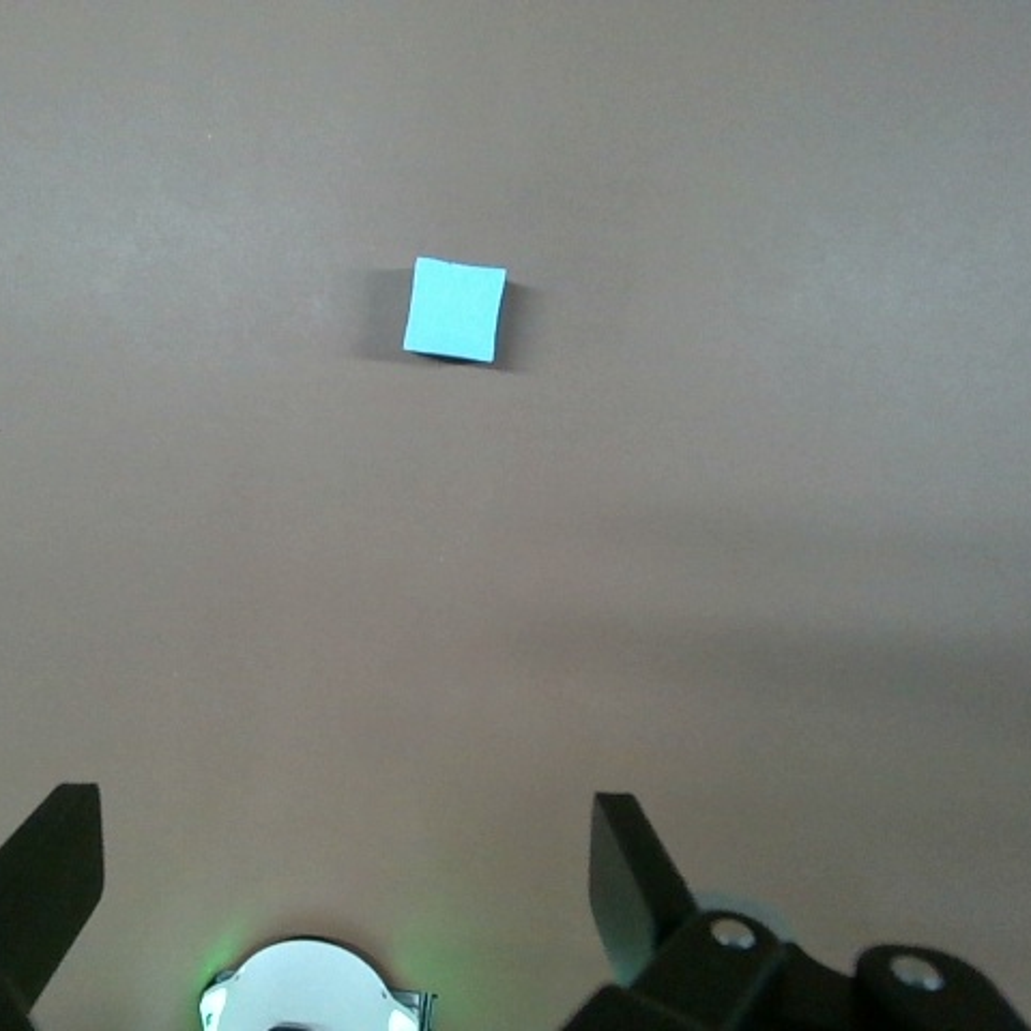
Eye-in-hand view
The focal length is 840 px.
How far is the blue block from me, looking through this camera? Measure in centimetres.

53.7 cm or so.

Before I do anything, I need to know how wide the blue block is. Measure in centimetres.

5.6 cm wide.

